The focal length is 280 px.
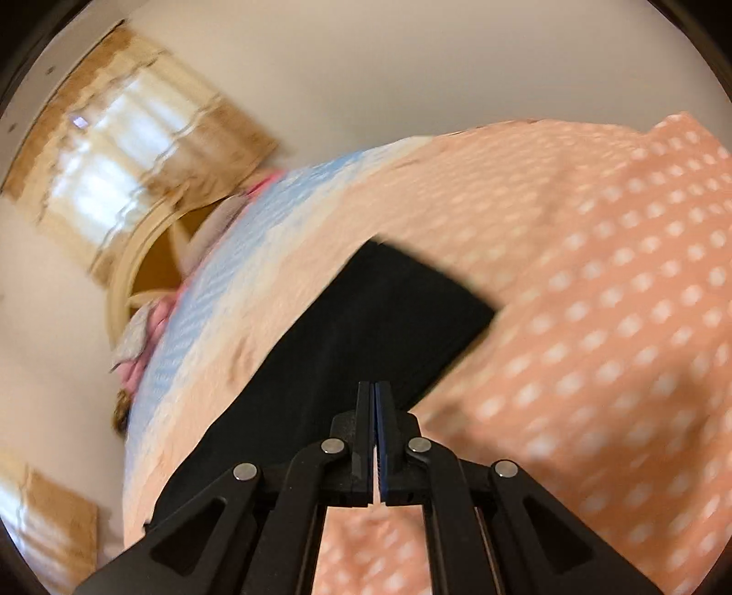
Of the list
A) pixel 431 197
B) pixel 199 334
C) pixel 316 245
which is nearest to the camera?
pixel 431 197

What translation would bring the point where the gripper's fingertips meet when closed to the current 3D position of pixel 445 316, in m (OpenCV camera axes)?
(0.046, -0.036, 0.033)

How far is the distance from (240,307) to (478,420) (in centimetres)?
46.0

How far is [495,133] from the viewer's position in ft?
0.857

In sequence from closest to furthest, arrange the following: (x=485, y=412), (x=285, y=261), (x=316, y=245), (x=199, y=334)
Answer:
1. (x=485, y=412)
2. (x=316, y=245)
3. (x=285, y=261)
4. (x=199, y=334)

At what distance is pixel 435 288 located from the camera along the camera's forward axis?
0.177 m

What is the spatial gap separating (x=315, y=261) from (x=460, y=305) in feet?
0.728

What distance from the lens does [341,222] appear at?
14.09 inches

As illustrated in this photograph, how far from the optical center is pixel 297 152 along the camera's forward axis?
1.712m

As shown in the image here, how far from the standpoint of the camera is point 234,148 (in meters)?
1.452

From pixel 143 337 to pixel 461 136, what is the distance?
163.6cm

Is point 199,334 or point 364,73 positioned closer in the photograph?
point 199,334

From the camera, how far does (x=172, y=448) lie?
1.280 feet

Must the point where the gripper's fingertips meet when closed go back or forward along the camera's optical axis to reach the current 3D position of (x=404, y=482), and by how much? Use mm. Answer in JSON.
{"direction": "back", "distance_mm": 66}

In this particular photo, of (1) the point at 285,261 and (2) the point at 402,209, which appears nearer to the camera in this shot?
(2) the point at 402,209

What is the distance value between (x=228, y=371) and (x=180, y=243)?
166.2cm

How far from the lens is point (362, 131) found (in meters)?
1.624

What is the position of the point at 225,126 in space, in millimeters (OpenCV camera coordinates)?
(-925, -1237, 1355)

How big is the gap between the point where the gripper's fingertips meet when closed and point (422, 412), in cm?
3.7

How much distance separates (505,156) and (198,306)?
0.898 m

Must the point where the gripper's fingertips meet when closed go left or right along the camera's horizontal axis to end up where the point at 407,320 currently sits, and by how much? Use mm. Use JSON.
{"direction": "right", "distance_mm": 25}

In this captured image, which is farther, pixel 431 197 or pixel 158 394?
pixel 158 394

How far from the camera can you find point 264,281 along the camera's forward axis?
463 millimetres

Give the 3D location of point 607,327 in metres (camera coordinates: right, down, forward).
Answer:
(0.114, 0.006, 0.097)

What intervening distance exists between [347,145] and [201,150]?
1.063 m

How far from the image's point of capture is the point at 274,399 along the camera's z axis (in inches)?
8.43

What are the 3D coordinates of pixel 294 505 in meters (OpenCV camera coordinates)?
(-0.016, 0.043, 0.051)
